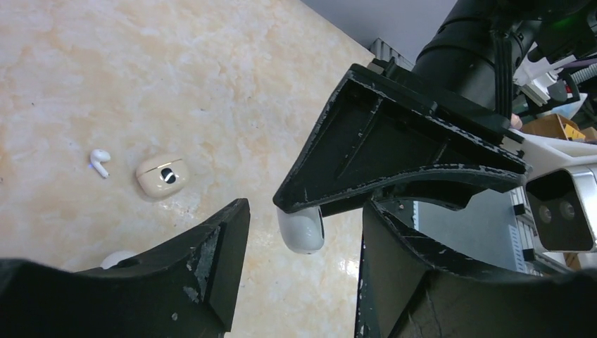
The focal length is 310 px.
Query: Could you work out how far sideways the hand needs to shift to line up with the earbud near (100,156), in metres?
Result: left by 0.218 metres
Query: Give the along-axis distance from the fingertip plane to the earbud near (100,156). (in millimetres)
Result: 137 millimetres
